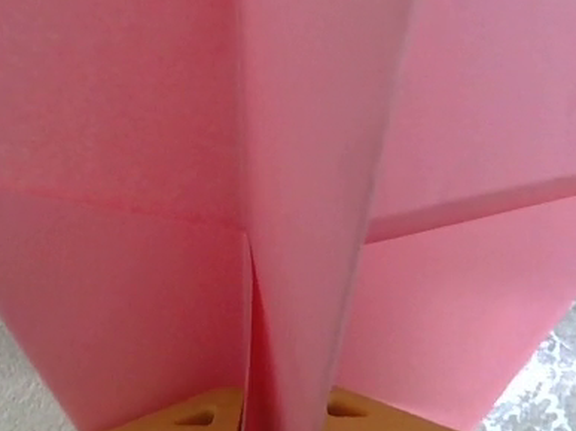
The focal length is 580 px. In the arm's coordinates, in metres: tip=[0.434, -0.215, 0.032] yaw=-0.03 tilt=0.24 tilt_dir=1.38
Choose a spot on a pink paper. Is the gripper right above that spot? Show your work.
Pink paper: at (259, 97)
Spot straight below the gripper: (264, 371)
Error right in the picture: about -0.001 m
Error up in the picture: about 0.050 m
Picture right, in the arm's axes = (cos(yaw), sin(yaw)) = (cos(-0.03), sin(-0.03)) = (1.000, -0.030)
Picture up, in the arm's axes = (-sin(yaw), cos(yaw)) = (0.030, 1.000)
Move = error right * picture right + error up * picture up = -0.001 * (1.000, -0.030) + 0.050 * (0.030, 1.000) = (0.001, 0.050) m
New position = tip + move = (0.434, -0.215) + (0.001, 0.050) = (0.435, -0.165) m
Distance to move = sqrt(0.001^2 + 0.050^2) = 0.050 m
Lined up (within 0.02 m)? 0.050 >= 0.02, so no
